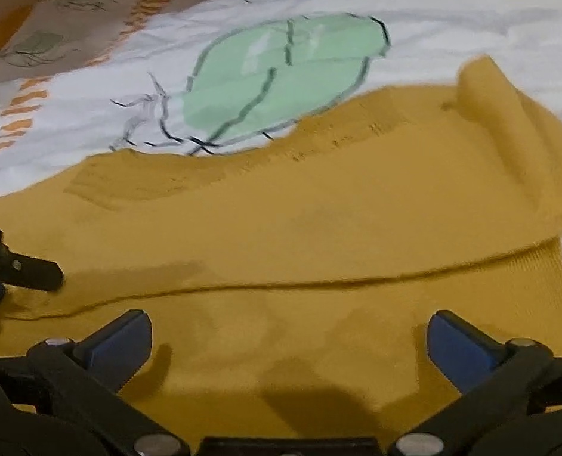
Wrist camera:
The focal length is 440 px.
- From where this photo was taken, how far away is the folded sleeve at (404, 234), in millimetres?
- 198 millimetres.
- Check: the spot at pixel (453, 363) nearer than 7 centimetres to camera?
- No.
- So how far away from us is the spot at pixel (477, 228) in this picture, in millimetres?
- 185 millimetres.
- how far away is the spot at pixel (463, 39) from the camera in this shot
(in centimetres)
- 34.8 centimetres.
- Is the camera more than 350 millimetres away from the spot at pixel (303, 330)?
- No.
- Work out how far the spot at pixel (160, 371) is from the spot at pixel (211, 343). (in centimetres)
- 2.7 centimetres.
